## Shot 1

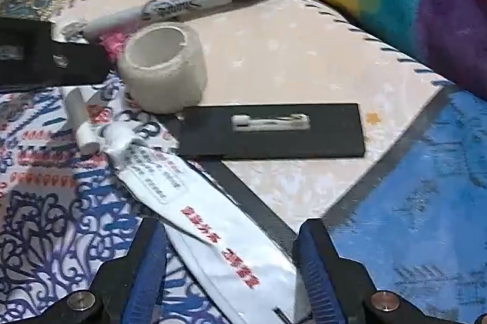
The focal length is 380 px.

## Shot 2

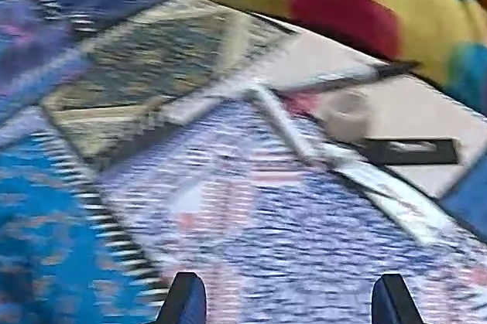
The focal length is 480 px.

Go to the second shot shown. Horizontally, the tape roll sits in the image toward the right.
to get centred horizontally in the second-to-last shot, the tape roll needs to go right.
